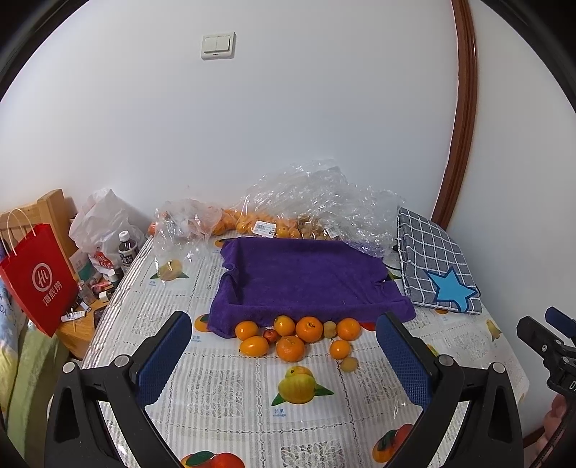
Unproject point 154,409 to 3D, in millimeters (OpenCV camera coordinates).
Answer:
(-176, 217, 203)

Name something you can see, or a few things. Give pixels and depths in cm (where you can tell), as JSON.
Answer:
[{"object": "red paper bag", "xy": [36, 277]}, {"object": "blue star", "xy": [453, 290], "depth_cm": 42.0}, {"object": "purple towel", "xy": [306, 274], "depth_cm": 47.1}]

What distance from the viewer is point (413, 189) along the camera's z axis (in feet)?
2.164

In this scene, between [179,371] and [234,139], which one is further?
[234,139]

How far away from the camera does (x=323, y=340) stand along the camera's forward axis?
0.342 metres

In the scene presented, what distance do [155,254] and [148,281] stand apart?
0.059 metres

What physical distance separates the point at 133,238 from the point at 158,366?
2.059 feet

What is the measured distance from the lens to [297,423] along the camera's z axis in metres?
0.222

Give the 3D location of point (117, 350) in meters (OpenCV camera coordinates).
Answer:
(-0.277, 0.167, 0.260)

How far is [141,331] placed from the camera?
0.304 m

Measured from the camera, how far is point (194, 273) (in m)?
0.441

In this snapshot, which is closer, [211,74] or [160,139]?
[211,74]

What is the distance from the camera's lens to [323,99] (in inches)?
19.53

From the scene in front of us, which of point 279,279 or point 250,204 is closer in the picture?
point 279,279

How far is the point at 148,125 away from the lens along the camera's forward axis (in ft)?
1.571

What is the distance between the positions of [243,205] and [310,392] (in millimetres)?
477

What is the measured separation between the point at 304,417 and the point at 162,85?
79.5 cm

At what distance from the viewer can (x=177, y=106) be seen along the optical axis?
46.6 centimetres
